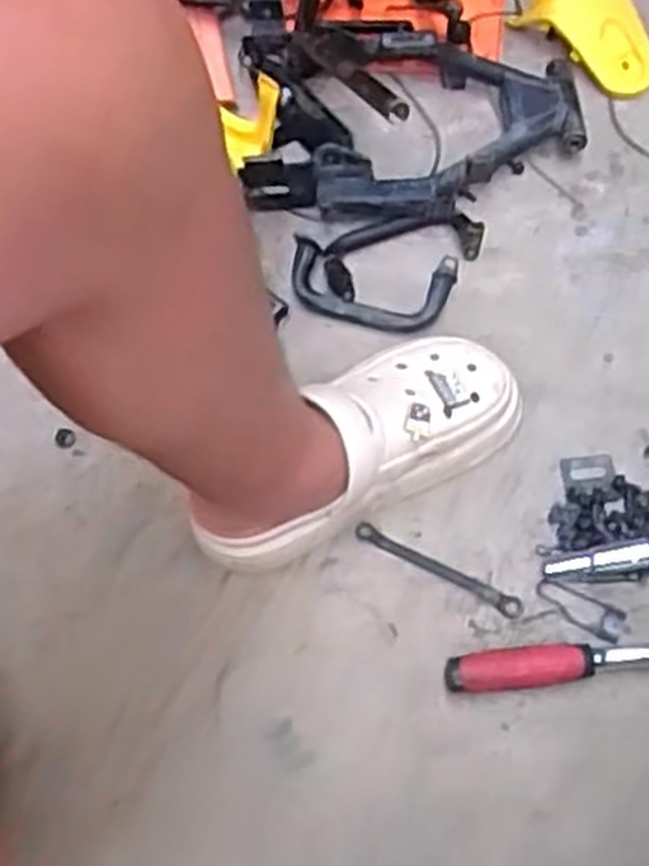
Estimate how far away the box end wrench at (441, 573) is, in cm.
75.7
